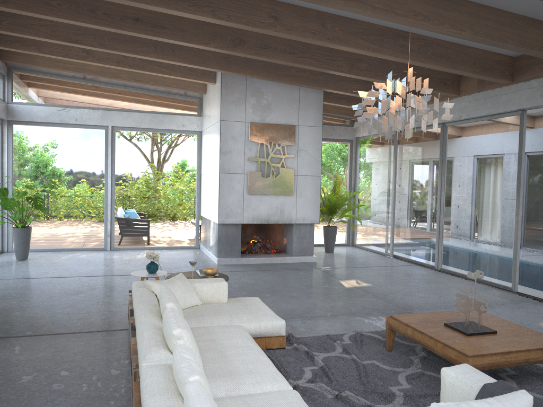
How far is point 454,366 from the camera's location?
277cm

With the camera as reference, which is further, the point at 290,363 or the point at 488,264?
the point at 488,264

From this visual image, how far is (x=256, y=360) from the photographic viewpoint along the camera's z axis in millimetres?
3313

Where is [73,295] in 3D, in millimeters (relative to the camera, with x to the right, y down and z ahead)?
(-2614, 1221, 6206)

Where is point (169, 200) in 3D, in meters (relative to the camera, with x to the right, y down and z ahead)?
(-2.28, -0.08, 10.57)

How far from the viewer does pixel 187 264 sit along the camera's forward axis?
8.71m

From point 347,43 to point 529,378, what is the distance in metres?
4.34

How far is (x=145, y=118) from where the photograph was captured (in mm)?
10256

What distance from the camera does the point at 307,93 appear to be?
914cm

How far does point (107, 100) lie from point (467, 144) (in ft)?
23.8

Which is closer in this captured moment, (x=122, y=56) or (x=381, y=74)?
(x=381, y=74)

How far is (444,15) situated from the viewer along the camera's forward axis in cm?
519

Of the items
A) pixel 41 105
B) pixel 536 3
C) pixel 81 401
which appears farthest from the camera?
pixel 41 105

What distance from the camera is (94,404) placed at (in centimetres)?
325

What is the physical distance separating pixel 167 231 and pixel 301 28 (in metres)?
6.10

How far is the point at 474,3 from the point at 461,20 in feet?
0.91

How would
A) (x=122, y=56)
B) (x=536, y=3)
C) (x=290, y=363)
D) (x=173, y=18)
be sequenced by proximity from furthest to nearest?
1. (x=122, y=56)
2. (x=173, y=18)
3. (x=536, y=3)
4. (x=290, y=363)

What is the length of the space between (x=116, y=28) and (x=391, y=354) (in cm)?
534

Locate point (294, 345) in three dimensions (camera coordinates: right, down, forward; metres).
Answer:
(0.21, 1.35, 4.46)

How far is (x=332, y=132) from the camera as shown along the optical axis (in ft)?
38.1

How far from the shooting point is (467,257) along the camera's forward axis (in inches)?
319

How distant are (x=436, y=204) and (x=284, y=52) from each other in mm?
4147
